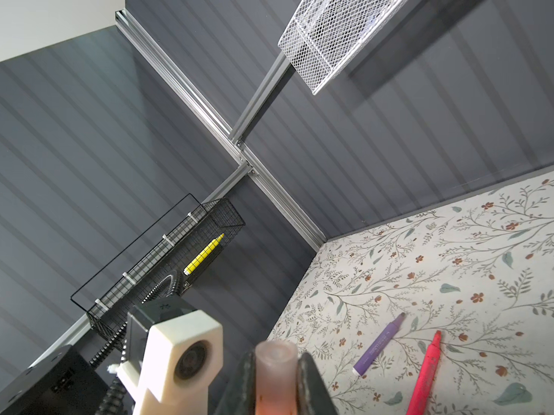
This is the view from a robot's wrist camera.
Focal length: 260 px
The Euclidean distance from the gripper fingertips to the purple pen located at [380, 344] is 38.3 cm.
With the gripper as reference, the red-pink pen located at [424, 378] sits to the right.
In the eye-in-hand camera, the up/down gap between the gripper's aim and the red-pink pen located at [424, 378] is 22.2 cm down.
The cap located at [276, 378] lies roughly 1.7 cm from the fingertips.
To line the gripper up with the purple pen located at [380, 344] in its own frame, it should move 17.0 cm right and 26.3 cm down.
